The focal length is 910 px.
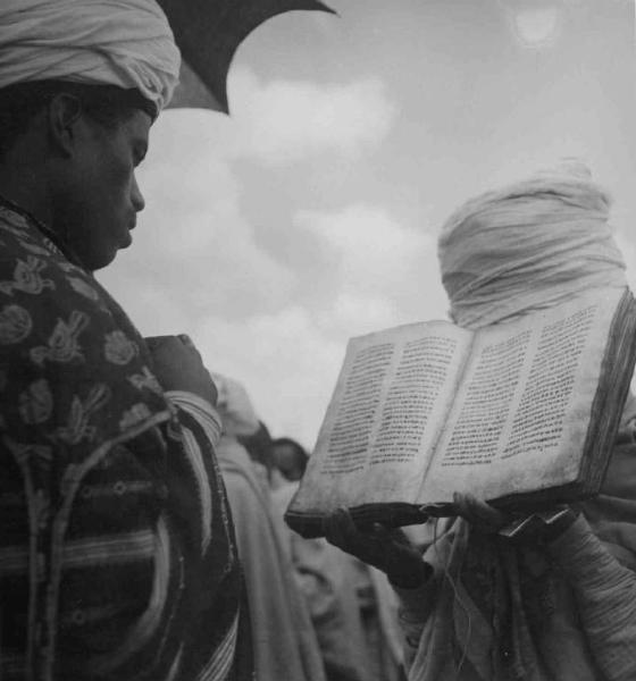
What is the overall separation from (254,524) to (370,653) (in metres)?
0.44

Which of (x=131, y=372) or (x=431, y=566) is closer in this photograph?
(x=131, y=372)

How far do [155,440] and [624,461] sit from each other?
2.68ft

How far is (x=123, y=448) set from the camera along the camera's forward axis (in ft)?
2.95

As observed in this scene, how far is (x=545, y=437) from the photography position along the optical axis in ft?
4.08

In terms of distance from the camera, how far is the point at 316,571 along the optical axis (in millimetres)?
2404

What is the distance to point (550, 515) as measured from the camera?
123cm

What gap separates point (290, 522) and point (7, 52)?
0.81 meters

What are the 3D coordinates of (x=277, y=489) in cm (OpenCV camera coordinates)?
(-14, 51, 313)

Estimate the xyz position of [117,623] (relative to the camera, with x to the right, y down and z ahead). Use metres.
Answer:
(-0.19, 0.27, 0.87)

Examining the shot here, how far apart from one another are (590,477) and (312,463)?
0.50 metres

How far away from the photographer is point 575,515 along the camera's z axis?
126 cm

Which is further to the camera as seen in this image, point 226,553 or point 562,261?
point 562,261

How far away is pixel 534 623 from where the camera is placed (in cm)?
134

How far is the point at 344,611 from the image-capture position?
7.63 ft

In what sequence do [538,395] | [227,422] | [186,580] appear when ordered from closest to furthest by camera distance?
1. [186,580]
2. [538,395]
3. [227,422]

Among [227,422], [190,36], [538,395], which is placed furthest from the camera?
[227,422]

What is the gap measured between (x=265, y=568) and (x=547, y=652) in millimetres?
1103

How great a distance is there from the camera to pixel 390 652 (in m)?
2.30

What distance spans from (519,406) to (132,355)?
0.62 metres

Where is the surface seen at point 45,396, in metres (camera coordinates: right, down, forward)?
(-0.26, 0.05, 0.88)

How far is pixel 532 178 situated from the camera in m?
1.58
